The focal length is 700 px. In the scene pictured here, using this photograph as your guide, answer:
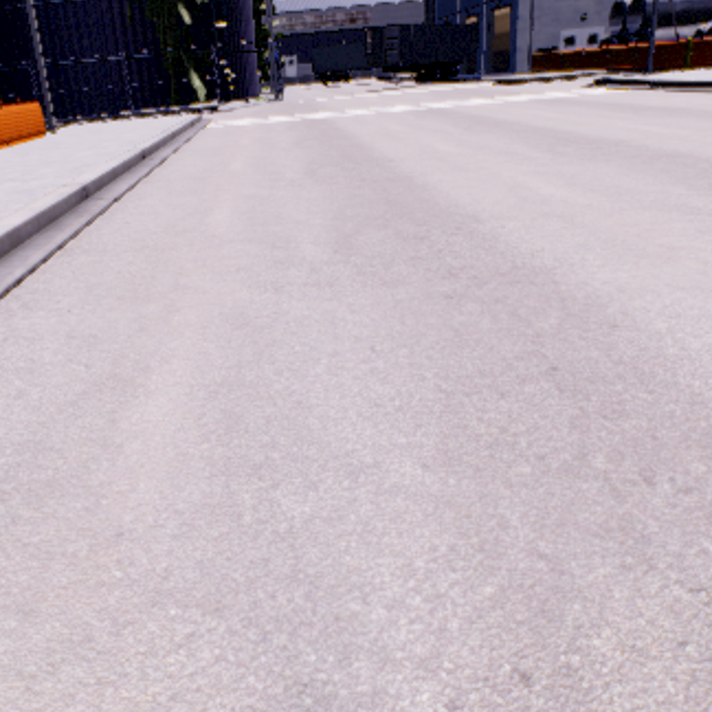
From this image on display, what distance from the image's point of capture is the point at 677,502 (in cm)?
256

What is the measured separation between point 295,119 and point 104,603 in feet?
76.8

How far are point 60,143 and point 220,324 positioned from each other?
611 inches

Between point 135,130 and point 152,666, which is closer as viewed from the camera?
point 152,666

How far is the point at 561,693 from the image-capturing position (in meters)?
1.81

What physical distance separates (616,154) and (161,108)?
32.2m

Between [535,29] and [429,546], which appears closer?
[429,546]

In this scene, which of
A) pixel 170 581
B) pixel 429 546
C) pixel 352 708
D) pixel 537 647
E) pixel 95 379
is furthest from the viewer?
pixel 95 379

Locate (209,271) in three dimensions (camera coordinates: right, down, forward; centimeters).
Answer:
(-124, -71, 570)

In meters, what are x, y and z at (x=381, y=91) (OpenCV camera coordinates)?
(1.25, -16.44, 43.90)

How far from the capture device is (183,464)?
9.32ft

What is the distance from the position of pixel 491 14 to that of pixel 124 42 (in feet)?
97.0

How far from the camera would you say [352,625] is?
79.3 inches

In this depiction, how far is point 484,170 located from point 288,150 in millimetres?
5617

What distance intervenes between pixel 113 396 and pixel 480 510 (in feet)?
6.41

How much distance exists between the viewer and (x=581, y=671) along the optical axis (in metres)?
1.88

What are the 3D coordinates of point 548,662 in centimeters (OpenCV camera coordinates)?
(48, 79, 190)

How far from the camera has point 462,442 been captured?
9.75 feet

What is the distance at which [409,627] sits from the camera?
201 cm

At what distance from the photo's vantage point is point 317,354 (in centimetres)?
391

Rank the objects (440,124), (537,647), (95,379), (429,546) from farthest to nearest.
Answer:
1. (440,124)
2. (95,379)
3. (429,546)
4. (537,647)

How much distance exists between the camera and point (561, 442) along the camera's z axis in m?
2.96

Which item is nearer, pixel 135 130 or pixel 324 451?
pixel 324 451
